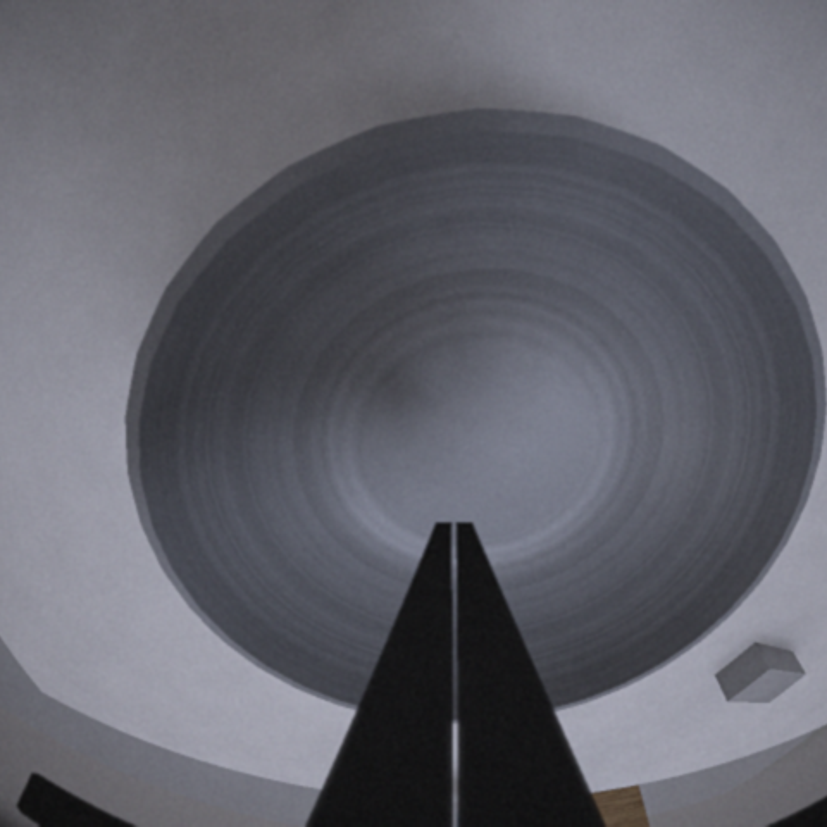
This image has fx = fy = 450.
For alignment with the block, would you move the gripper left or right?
Right.
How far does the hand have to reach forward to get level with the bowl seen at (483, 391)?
34 millimetres.
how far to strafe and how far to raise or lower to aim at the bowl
Right: 7 millimetres; up: 16 millimetres.
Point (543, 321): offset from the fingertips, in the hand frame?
Right: 20 millimetres; up: 33 millimetres; forward: 34 millimetres.
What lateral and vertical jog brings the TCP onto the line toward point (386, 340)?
Left: 15 millimetres; up: 29 millimetres.
